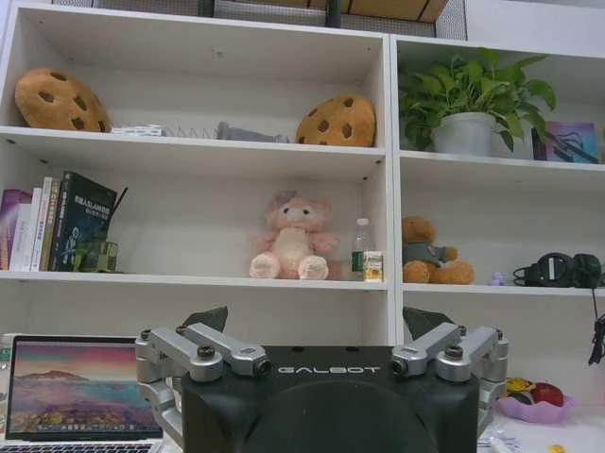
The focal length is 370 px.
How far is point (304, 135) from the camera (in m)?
1.11
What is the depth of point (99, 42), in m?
1.06
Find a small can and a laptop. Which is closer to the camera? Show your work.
Small can: pixel (372, 259), depth ≈ 93.8 cm
Laptop: pixel (77, 401), depth ≈ 72.9 cm
Compare the depths: 72.9 < 93.8
Closer: laptop
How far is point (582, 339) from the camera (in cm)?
116.6
